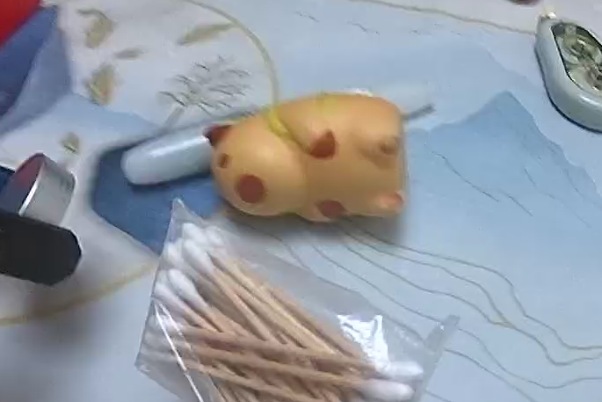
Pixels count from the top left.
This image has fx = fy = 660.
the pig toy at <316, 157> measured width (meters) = 0.046
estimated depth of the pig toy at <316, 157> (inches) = 9.1
